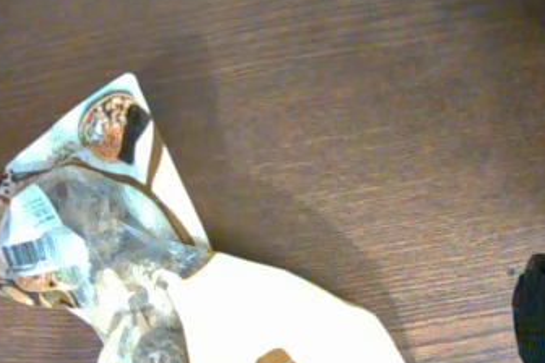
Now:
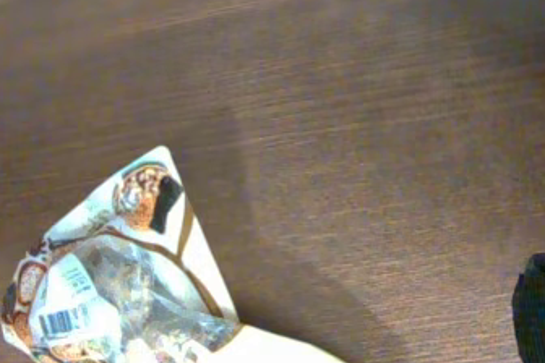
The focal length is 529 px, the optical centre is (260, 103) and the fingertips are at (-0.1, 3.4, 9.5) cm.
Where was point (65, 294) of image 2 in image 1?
[28, 224]
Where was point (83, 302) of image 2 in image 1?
[47, 232]
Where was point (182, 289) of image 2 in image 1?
[152, 219]
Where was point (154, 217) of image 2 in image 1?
[122, 148]
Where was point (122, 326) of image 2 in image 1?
[90, 257]
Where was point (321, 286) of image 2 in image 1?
[297, 213]
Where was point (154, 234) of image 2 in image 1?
[123, 165]
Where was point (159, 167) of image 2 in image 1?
[126, 95]
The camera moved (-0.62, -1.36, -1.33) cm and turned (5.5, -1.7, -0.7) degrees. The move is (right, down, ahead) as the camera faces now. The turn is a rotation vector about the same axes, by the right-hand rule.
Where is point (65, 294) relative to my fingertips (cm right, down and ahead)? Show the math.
In image 1: (28, 224)
Lens distortion: small
Without the rotation = (28, 224) rotated by (-5.5, 1.7, 0.7) degrees = (39, 274)
Parallax in x = 39 - 65 = -26 px
Pixels from centre = 39 - 260 = -221 px
Depth = (focal length * move right - pixels from centre * move ahead) / parallax = (529 * (-0.62) - (-221) * (-1.33)) / (-26) = (-327.98 - 293.93) / (-26) = -621.91 / (-26) = 23.9 cm
Right of the camera = (x - centre x) * depth / focal length = (65 - 260) * 23.9 / 529 = -8.8 cm
Down from the camera = (y - centre y) * depth / focal length = (294 - 103) * 23.9 / 529 = 8.6 cm
Offset = (right, down, depth) - fingertips = (-8.8, 8.6, 23.9) - (-0.1, 3.4, 9.5) = (-8.7, 5.2, 14.4) cm
Would closing now pinch that exact spot? no
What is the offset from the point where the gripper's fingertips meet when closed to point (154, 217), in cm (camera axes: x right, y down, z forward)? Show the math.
In image 1: (122, 148)
Lens distortion: small, but the point shifts too little to triangulate reliably
Depth by eye ≈ 28.4 cm
Right of the camera = (x - centre x) * depth / focal length = (154 - 260) * 28.4 / 529 = -5.7 cm
Down from the camera = (y - centre y) * depth / focal length = (217 - 103) * 28.4 / 529 = 6.1 cm
Offset = (right, down, depth) - fingertips = (-5.7, 6.1, 28.4) - (-0.1, 3.4, 9.5) = (-5.6, 2.7, 18.9) cm
Would closing now pinch that exact spot? no
